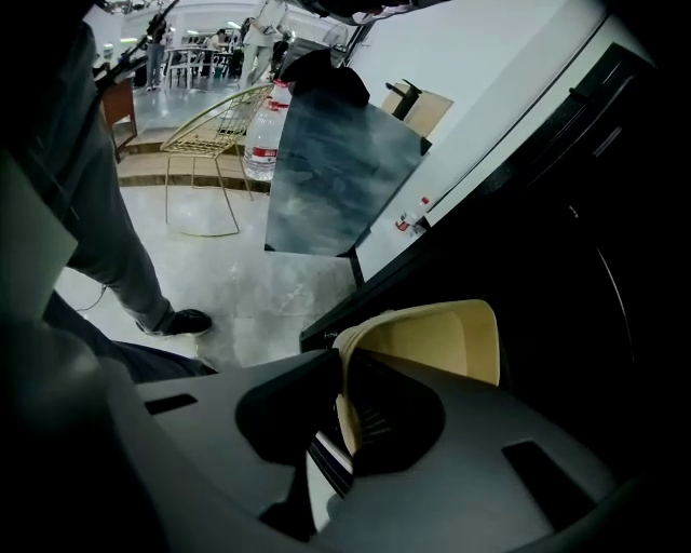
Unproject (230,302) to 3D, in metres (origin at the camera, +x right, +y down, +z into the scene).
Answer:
(-0.554, 0.141, 0.679)

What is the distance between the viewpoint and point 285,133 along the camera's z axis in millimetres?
392

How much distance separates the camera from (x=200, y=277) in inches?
25.75

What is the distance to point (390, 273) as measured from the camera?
0.765 feet

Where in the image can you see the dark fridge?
(560, 216)

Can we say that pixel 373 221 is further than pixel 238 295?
Yes

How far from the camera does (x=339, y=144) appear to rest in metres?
0.461

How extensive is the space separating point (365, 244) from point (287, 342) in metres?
0.695

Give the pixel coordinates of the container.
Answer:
(431, 341)

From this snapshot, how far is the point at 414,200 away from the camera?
71.8cm

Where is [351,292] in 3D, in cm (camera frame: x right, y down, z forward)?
(3.4, 11.8, 102.7)

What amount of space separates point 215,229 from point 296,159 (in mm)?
692

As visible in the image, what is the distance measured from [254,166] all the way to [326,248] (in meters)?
0.758

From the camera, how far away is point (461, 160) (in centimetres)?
55.1

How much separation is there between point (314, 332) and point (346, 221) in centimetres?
56.0

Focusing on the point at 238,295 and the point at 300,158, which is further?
the point at 238,295

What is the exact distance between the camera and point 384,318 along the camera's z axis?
111 millimetres

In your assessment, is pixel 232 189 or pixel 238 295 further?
pixel 232 189

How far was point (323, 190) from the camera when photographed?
2.047 feet
